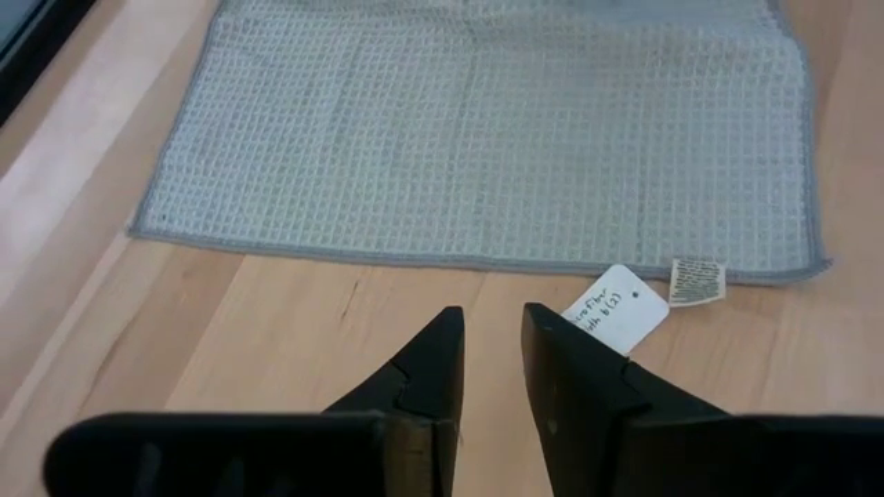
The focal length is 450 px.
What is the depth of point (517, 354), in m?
0.228
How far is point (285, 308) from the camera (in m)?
0.251
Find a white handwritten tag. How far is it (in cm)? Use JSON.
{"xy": [618, 311], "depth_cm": 22.7}
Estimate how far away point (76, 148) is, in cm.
30.8
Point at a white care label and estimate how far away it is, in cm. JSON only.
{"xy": [698, 285], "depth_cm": 22.6}
